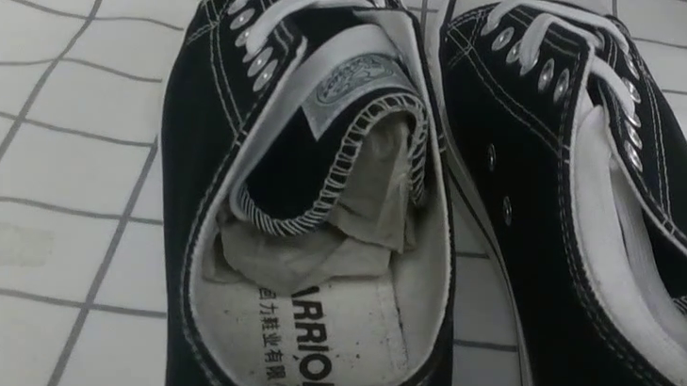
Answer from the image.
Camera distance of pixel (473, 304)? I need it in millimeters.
around 275 millimeters
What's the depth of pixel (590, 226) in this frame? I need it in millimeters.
around 212 millimeters
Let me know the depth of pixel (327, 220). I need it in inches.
around 8.9 inches
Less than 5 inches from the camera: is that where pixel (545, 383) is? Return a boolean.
false
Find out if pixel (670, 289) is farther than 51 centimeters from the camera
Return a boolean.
false
